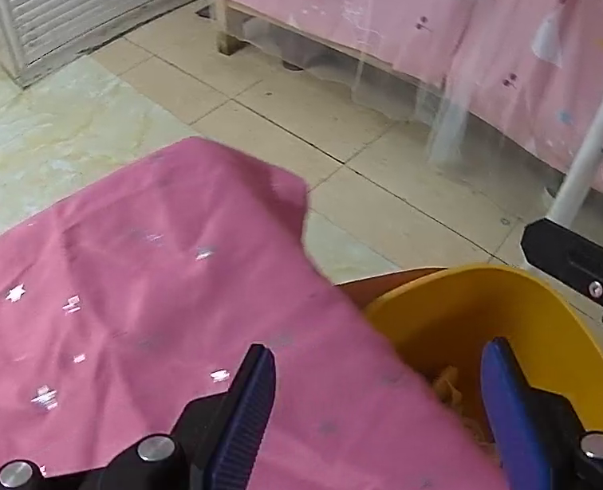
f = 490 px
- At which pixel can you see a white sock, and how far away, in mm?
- I don't see the white sock anywhere in the frame.
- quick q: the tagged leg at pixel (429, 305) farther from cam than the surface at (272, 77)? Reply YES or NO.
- I can't spot any tagged leg.
